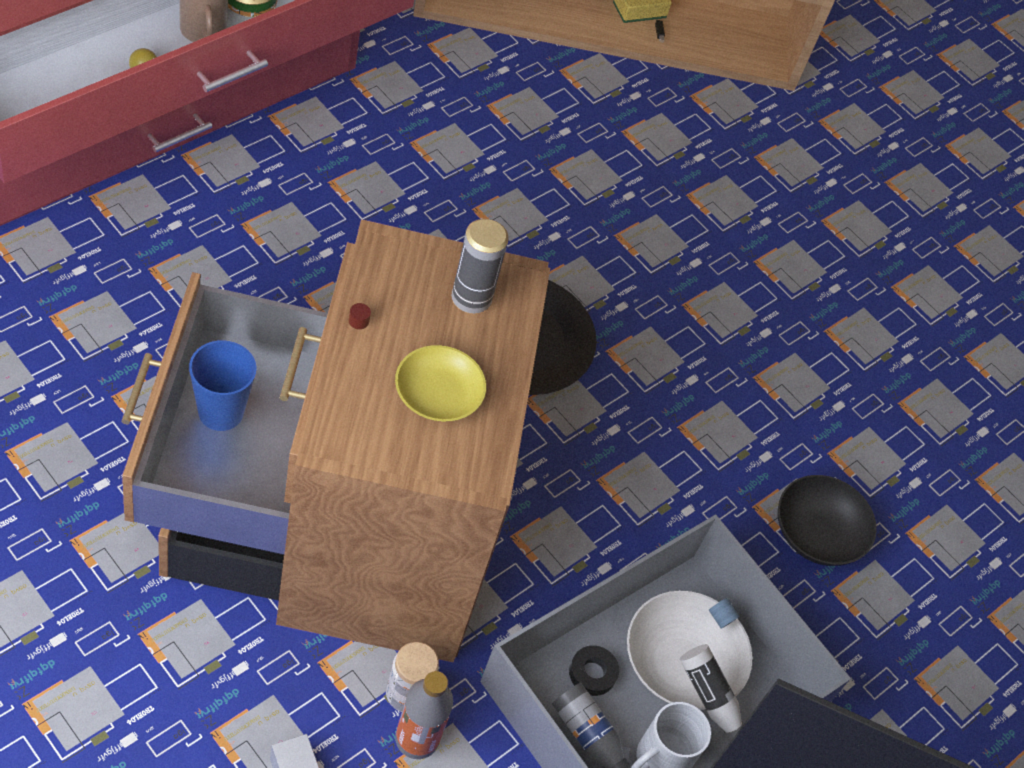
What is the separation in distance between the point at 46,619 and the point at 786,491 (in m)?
1.106

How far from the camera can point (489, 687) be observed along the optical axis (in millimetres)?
2219

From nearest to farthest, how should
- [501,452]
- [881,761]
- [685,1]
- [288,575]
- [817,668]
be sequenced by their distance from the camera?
[881,761] → [501,452] → [288,575] → [817,668] → [685,1]

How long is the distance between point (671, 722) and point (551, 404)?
0.561 metres

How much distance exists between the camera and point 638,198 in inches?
110.45

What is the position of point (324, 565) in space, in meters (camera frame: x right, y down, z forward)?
(-0.243, 0.236, 2.071)

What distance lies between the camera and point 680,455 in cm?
251.3

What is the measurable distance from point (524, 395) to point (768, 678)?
633mm

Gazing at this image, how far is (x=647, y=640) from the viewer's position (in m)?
2.304

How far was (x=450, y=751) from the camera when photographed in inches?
85.54

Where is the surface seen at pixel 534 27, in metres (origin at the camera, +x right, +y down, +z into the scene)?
(0.042, -0.666, 2.978)

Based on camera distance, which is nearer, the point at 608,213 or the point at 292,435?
the point at 292,435

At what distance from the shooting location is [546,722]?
210.3 cm

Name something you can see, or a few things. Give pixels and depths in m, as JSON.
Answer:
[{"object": "cup", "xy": [222, 376], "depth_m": 2.210}, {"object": "bowl", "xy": [440, 383], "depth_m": 1.978}]

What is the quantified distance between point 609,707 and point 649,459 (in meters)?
0.428

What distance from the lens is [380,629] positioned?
2.197m

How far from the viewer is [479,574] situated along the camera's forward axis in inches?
79.93
